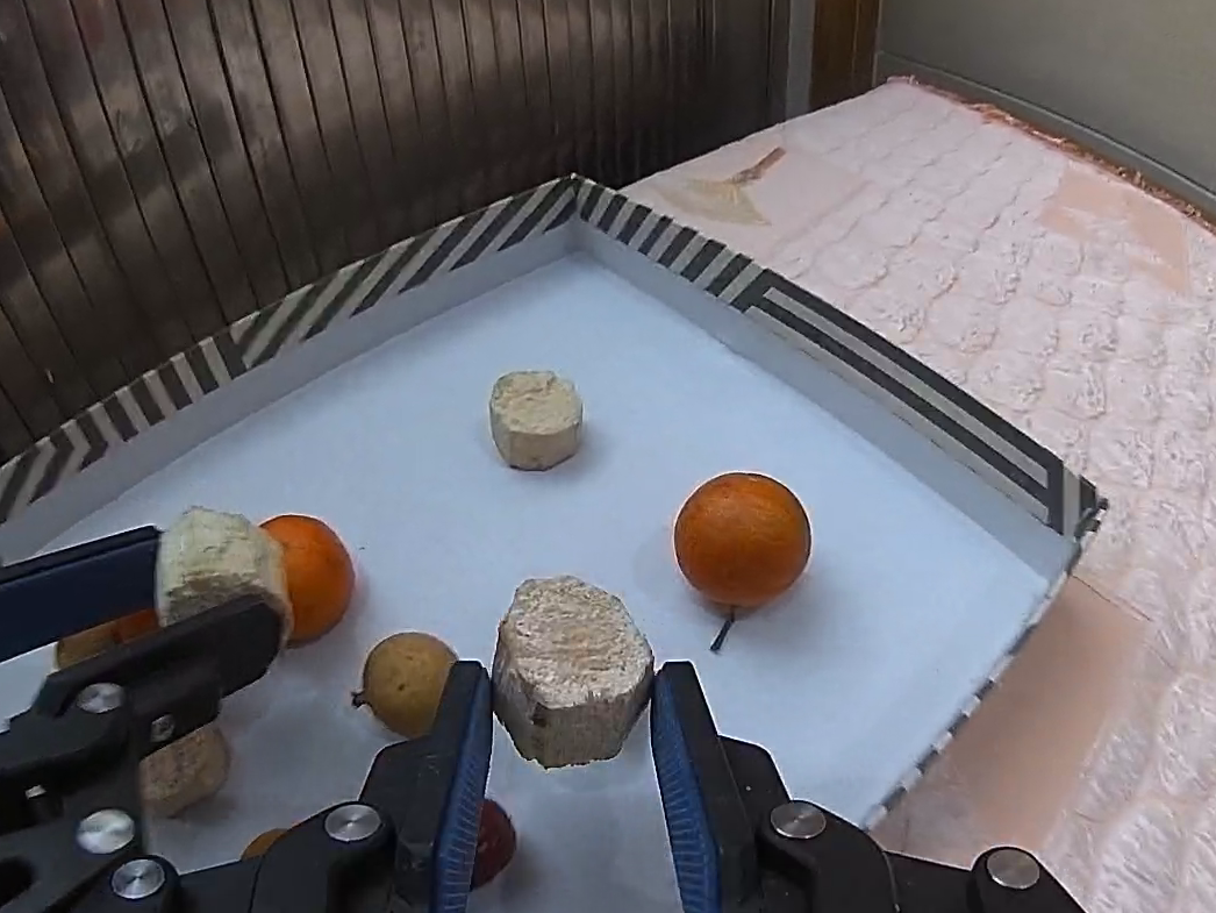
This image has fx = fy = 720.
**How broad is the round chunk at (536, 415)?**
2.6 centimetres.

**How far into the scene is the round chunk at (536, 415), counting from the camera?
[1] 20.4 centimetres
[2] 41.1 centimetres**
1

